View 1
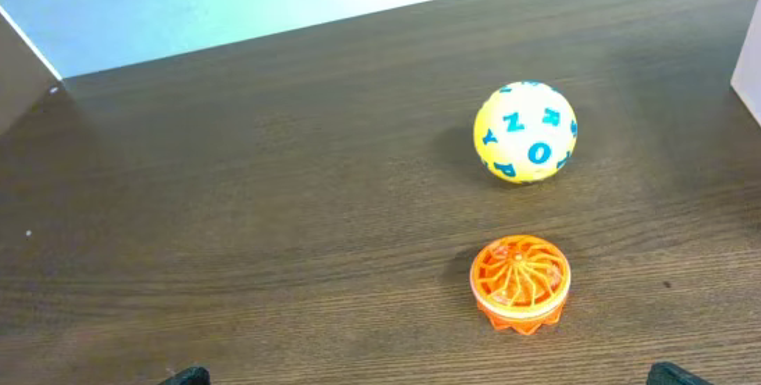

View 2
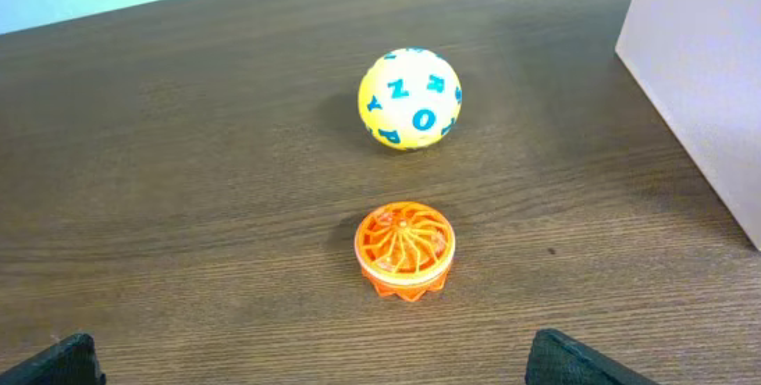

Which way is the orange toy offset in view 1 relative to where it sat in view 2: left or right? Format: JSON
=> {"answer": "right"}
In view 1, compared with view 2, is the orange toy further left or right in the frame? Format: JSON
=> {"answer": "right"}
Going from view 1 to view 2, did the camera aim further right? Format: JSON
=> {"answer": "yes"}
